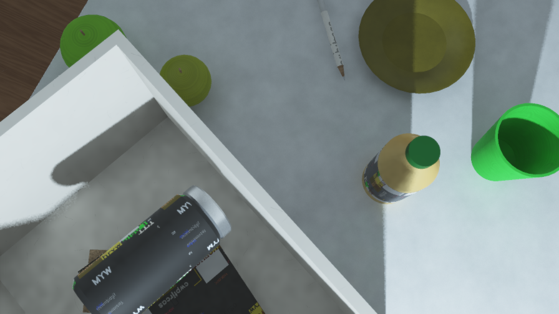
the depth at the cup @ (519,145), in millimetres? Digits only.
=> 629
Could you estimate how far point (498,20) is from the camera, in millimetres? Digits only.
=> 687
Estimate the distance between the camera and the plate @ (417,43). In millimetres, please. Digits only.
=> 674
Tell me which of point (159,111) and the jar @ (153,255) is more distant from the lens.
=> point (159,111)
Could you estimate how far the bottle @ (402,168) is from the camera, in millimetres? Digits only.
=> 500
How big is the depth gap between point (483,169) and point (43,161), in millimetres? Digits only.
=> 107
Is point (161,52) less than 400 millimetres away from where the picture was taken? Write 1 for yes and 0 for no.
=> 0
